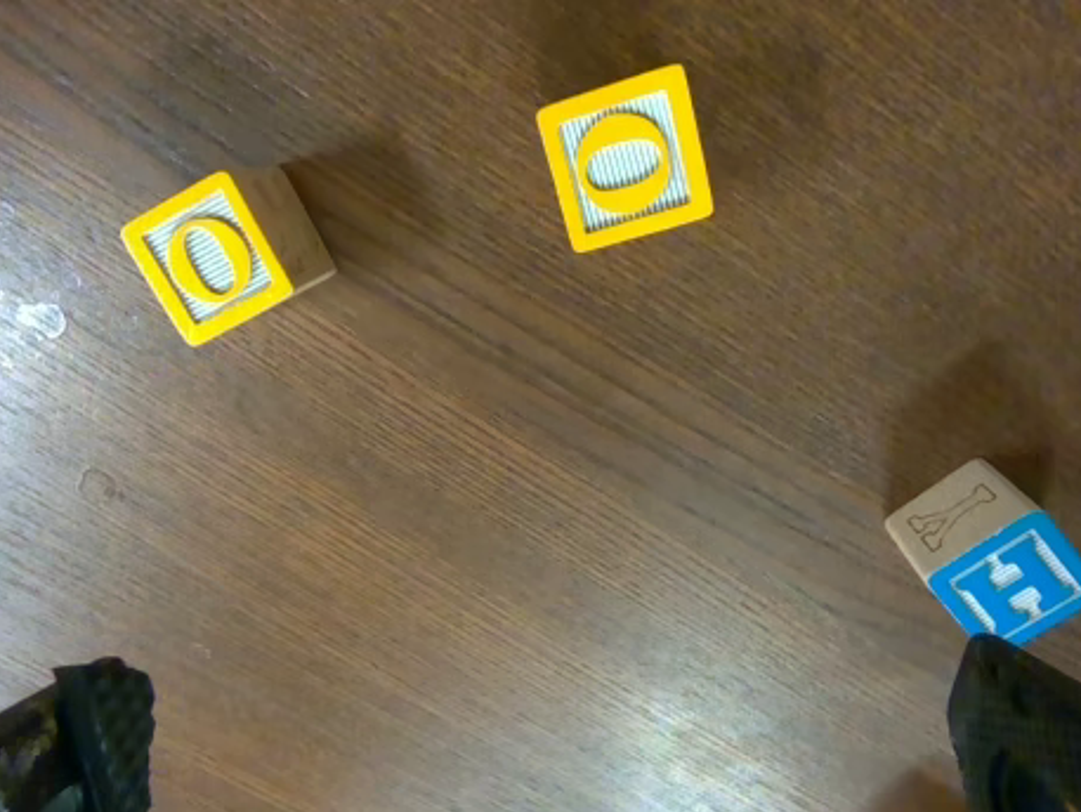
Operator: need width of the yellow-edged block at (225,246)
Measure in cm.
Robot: 3.9 centimeters
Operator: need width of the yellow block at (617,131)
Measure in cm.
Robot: 2.9 centimeters
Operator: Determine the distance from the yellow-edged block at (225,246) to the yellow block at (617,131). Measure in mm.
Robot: 88 millimeters
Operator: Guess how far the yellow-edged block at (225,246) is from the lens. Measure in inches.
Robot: 6.6 inches
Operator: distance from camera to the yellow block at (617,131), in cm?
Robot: 15.3 centimeters
